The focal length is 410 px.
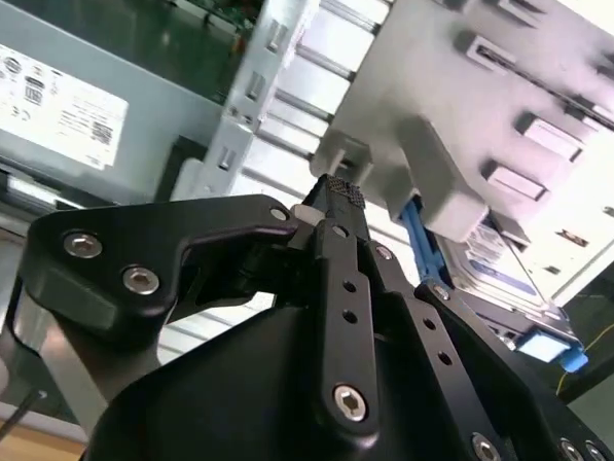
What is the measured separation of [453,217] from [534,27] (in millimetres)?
165

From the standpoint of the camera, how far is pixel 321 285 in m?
0.090

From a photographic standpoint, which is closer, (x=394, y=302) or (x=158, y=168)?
(x=394, y=302)

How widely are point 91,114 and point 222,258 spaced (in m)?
0.143

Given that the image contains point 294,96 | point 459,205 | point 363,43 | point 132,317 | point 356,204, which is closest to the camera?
point 132,317

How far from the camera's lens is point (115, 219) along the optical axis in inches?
3.22

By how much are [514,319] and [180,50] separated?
26.1 cm

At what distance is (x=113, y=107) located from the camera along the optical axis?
0.639 ft

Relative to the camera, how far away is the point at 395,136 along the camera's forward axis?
35.2 centimetres

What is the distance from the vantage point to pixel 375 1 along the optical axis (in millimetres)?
302

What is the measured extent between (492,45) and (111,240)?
0.988 feet

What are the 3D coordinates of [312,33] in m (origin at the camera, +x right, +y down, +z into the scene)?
(0.004, -0.154, 0.315)

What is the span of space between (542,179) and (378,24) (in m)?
0.200

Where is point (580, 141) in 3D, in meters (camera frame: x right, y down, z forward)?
(0.230, -0.075, 0.338)

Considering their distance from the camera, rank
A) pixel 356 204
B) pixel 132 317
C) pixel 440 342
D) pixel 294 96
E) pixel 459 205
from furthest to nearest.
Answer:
pixel 294 96
pixel 459 205
pixel 356 204
pixel 440 342
pixel 132 317

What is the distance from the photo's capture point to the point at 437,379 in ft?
0.249

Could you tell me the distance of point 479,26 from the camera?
300mm

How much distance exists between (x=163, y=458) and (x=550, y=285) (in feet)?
1.588

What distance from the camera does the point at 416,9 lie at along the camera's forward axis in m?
0.298

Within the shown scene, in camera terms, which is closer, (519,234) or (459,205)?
(459,205)

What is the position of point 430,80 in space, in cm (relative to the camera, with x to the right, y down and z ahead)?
(9.9, -12.0, 32.5)

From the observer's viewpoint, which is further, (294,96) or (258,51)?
(294,96)

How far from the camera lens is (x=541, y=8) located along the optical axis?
27.6 cm
